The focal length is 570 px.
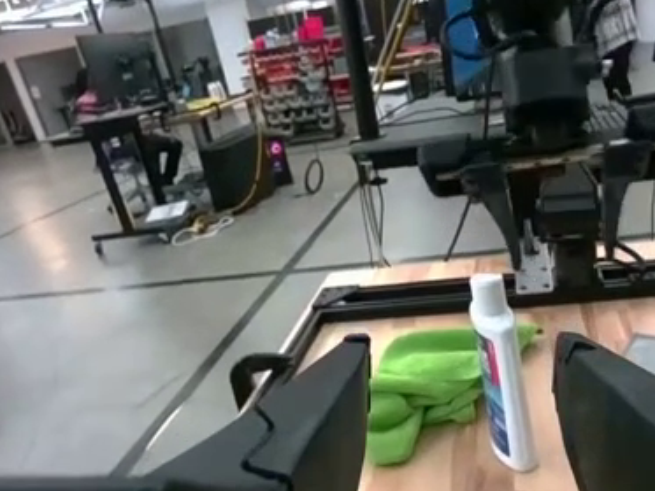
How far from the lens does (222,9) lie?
537.1 cm

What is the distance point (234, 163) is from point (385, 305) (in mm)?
4055

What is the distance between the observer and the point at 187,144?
5.228 metres

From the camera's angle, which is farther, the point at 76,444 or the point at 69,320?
the point at 69,320

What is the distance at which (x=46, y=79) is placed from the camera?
232.67 inches

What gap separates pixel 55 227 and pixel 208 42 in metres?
2.160

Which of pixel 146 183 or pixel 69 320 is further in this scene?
pixel 146 183

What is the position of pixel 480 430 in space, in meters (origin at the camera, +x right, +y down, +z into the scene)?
(0.151, 0.183, 0.542)

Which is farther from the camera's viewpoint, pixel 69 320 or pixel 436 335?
pixel 69 320

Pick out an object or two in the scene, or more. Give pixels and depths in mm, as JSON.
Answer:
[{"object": "white cap", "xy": [489, 290], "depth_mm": 441}]

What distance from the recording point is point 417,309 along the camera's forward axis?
2.586ft

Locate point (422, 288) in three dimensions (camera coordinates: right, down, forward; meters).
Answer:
(0.142, 0.064, 0.833)

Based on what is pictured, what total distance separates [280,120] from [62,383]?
11.518 feet

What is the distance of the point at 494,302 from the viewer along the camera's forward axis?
17.40 inches

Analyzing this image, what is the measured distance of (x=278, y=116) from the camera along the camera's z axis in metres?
5.647

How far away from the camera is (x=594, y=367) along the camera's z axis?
0.084m

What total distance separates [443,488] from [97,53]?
13.783 ft

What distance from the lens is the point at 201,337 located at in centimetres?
285.4
